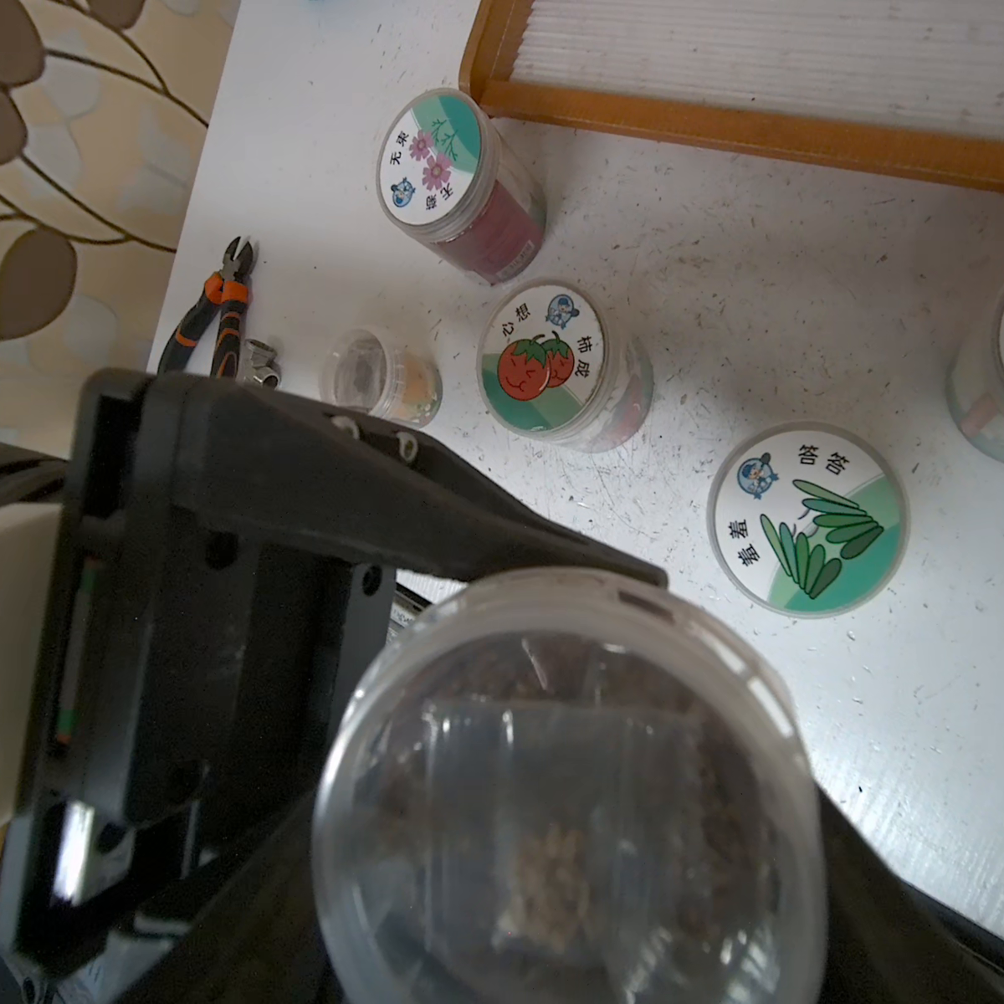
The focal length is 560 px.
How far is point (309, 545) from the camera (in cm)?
9.9
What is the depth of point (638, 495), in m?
0.369
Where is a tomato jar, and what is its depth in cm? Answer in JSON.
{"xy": [565, 374], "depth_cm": 30.0}
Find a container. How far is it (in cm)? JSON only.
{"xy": [458, 193], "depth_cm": 33.5}
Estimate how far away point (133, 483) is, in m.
0.092
